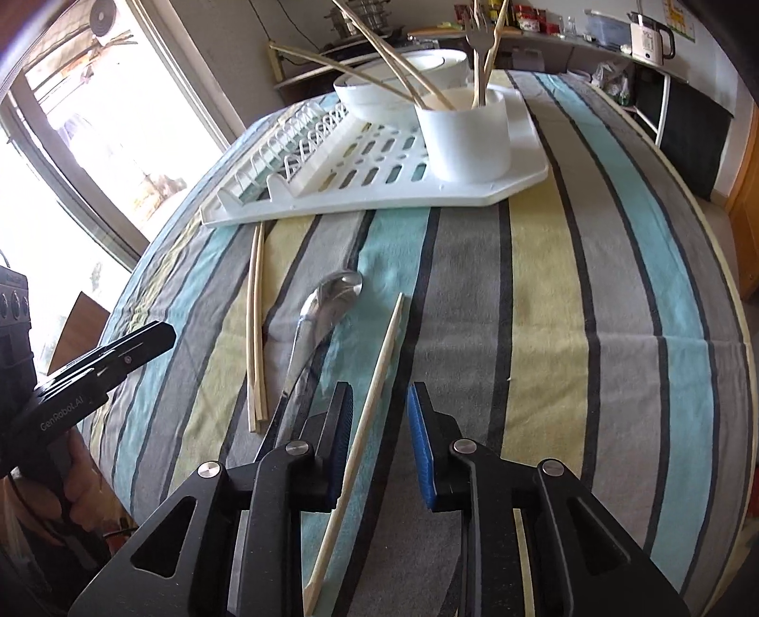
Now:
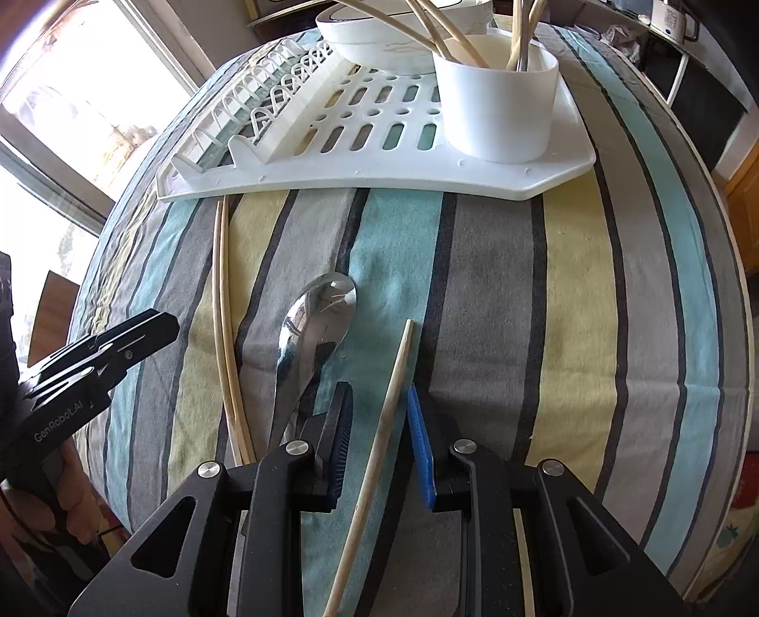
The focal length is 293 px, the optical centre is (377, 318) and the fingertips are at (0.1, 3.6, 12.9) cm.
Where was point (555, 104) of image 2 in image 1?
[514, 133]
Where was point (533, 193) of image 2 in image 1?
[496, 199]
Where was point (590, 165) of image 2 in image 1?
[544, 174]
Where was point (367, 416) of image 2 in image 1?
[366, 366]
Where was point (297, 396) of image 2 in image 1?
[310, 355]
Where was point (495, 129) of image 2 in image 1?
[463, 157]
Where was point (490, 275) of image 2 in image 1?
[465, 261]
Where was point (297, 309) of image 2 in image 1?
[313, 297]
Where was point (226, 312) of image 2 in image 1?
[258, 302]
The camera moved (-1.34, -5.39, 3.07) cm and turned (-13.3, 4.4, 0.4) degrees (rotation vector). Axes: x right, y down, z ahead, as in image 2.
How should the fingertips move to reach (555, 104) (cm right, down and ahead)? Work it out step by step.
In image 1: (514, 133)
Lens distortion: too large to triangulate
Depth ≈ 13.8 cm
Right of the camera ≈ 12.9 cm
Down from the camera ≈ -15.5 cm
From the fingertips = (right, down, depth) − fingertips = (12.9, -15.5, 13.8) − (0.1, 3.6, 12.9) = (12.8, -19.1, 0.9) cm
Is that point where the fingertips would close? no
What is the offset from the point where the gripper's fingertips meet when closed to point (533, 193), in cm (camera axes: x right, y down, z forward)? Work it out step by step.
In image 1: (496, 199)
Lens distortion: large, but it has little effect on this depth
Corrected for the turn = (496, 199) rotated by (13.3, -4.4, -0.4) degrees = (483, 114)
Parallax in y = 114 − 193 = -79 px
Pixels from centre = 114 − 318 = -204 px
Depth = (focal length × move down − pixels from centre × move ahead) / parallax = (293 × (-5.39) − (-204) × 3.07) / (-79) = (-1579.27 − (-626.28)) / (-79) = -952.99 / (-79) = 12.1 cm
Right of the camera ≈ 7.8 cm
Down from the camera ≈ -6.2 cm
From the fingertips = (right, down, depth) − fingertips = (7.8, -6.2, 12.1) − (0.1, 3.6, 12.9) = (7.7, -9.8, -0.8) cm
Is that point where the fingertips would close? no
